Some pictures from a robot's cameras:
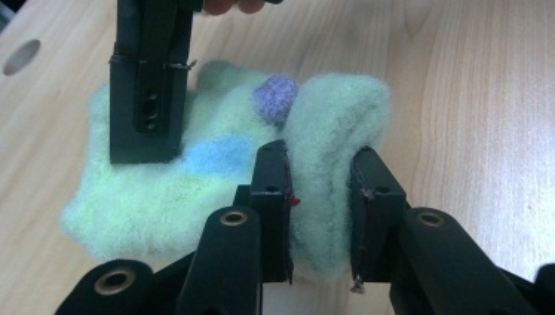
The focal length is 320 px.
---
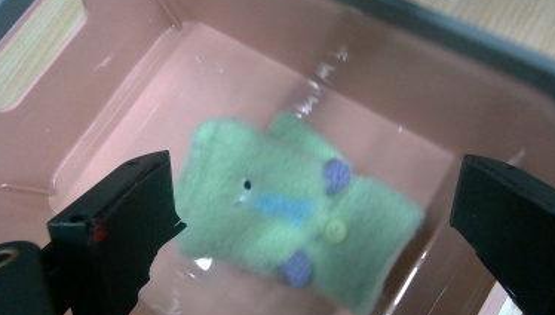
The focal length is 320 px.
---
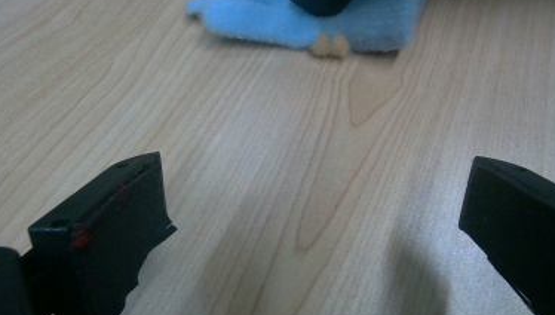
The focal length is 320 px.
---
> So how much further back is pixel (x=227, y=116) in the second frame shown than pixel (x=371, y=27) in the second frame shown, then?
83mm
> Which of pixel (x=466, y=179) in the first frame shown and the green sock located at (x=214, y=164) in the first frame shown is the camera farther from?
pixel (x=466, y=179) in the first frame shown
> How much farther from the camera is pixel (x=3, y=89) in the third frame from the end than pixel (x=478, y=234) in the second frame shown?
242mm
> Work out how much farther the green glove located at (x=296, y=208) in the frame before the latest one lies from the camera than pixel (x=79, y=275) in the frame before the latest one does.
86mm
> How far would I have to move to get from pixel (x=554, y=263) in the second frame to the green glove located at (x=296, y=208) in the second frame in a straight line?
98mm
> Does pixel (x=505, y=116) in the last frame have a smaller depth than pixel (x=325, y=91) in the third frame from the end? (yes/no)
no
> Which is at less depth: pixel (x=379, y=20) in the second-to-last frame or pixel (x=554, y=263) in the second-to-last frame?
pixel (x=554, y=263) in the second-to-last frame
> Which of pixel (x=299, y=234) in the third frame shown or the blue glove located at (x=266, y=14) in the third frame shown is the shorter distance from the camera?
pixel (x=299, y=234) in the third frame shown
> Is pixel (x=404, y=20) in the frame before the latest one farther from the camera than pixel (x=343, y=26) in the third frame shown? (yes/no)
no
